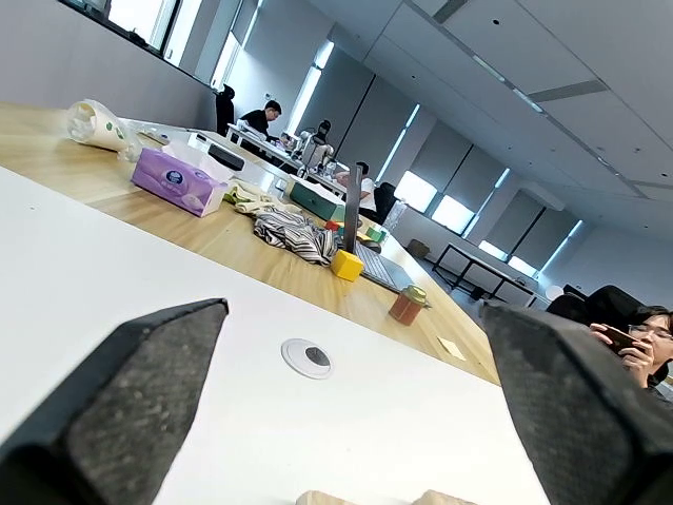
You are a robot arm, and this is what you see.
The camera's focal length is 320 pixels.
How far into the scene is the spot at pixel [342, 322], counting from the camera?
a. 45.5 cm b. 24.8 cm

a.

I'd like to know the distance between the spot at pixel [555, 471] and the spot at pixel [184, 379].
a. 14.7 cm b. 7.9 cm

b.

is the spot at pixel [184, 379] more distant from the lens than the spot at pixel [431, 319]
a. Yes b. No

b.

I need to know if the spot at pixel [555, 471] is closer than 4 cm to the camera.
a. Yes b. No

b.

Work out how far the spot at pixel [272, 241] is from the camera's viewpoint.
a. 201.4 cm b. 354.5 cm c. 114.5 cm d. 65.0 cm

d.

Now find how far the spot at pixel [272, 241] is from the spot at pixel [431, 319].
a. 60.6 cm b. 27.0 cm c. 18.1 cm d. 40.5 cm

d.

